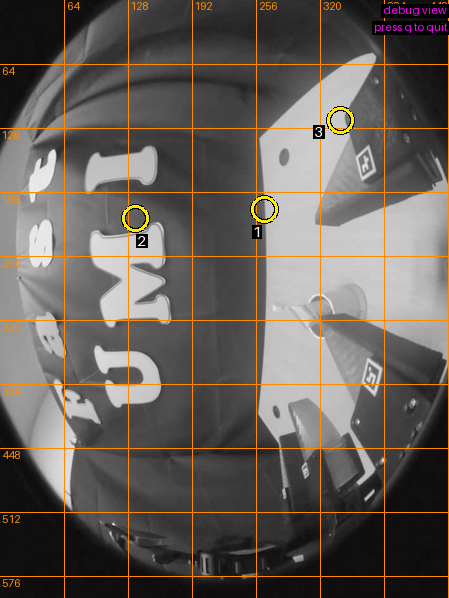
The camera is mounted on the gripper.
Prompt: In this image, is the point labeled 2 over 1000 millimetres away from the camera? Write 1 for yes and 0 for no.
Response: 0

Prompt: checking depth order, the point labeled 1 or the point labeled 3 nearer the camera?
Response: point labeled 3

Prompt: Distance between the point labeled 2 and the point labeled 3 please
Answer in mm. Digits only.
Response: 653

